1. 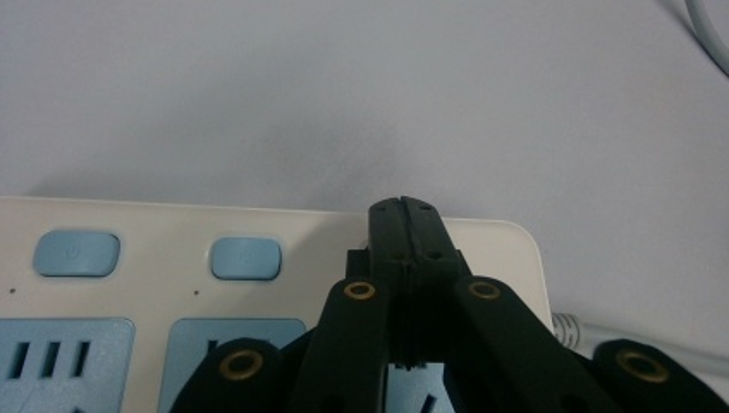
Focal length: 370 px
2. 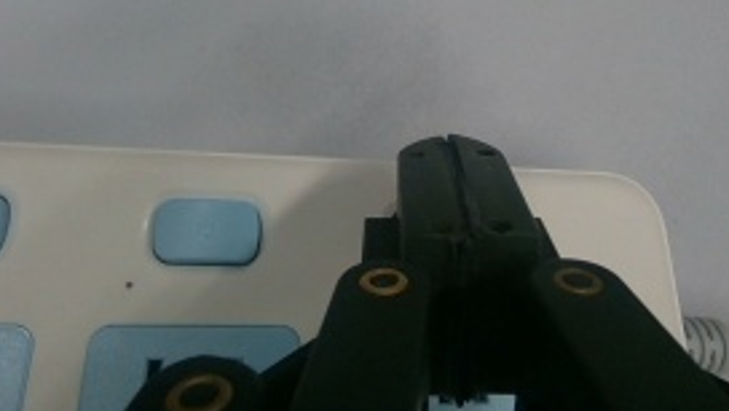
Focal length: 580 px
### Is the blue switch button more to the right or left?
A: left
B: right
A

